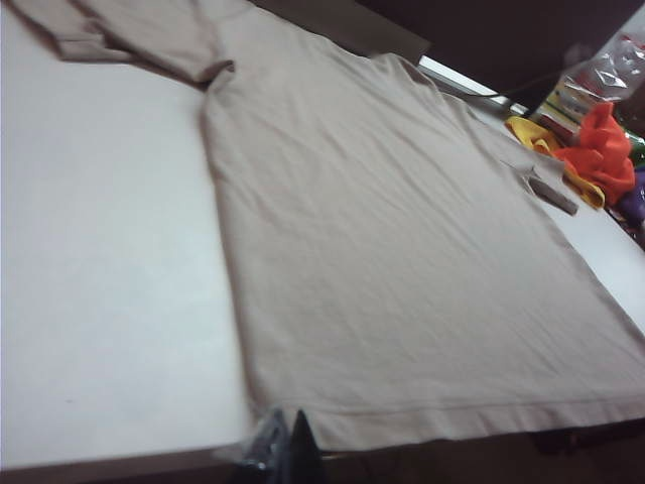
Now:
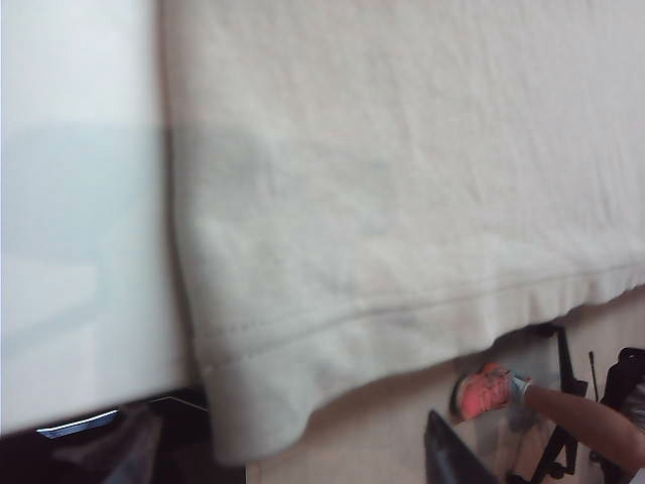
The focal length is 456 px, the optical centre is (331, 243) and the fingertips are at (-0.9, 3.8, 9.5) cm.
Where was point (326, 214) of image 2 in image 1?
[314, 368]
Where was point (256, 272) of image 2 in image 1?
[282, 384]
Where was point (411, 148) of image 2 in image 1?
[358, 339]
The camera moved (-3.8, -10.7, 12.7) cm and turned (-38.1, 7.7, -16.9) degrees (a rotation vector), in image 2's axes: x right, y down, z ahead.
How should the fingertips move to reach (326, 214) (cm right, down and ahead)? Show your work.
In image 1: (314, 368)
Lens distortion: small
With the camera's turn undone = (314, 368) rotated by (38.1, -7.7, 16.9) degrees = (258, 34)
Parallax in y = 34 - 214 = -180 px
Pixels from centre = 34 - 243 = -209 px
Depth = (focal length * move down - pixels from centre * move ahead) / parallax = (456 * (-10.7) - (-209) * 12.7) / (-180) = (-4879.2 - (-2654.3)) / (-180) = -2224.9 / (-180) = 12.4 cm
Right of the camera = (x - centre x) * depth / focal length = (326 - 331) * 12.4 / 456 = -0.1 cm
Down from the camera = (y - centre y) * depth / focal length = (214 - 243) * 12.4 / 456 = -0.8 cm
From the fingertips = (right, down, depth) - fingertips = (-0.1, -0.8, 12.4) - (-0.9, 3.8, 9.5) = (0.8, -4.6, 2.9) cm
Between the fingers? no
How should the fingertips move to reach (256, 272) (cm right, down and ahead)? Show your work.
In image 1: (282, 384)
Lens distortion: small
With the camera's turn undone = (282, 384) rotated by (38.1, -7.7, 16.9) degrees = (221, 40)
Parallax in y = 40 - 272 = -232 px
Pixels from centre = 40 - 243 = -203 px
Depth = (focal length * move down - pixels from centre * move ahead) / parallax = (456 * (-10.7) - (-203) * 12.7) / (-232) = (-4879.2 - (-2578.1)) / (-232) = -2301.1 / (-232) = 9.9 cm
Right of the camera = (x - centre x) * depth / focal length = (256 - 331) * 9.9 / 456 = -1.6 cm
Down from the camera = (y - centre y) * depth / focal length = (272 - 243) * 9.9 / 456 = 0.6 cm
From the fingertips = (right, down, depth) - fingertips = (-1.6, 0.6, 9.9) - (-0.9, 3.8, 9.5) = (-0.7, -3.2, 0.4) cm
Between the fingers? no
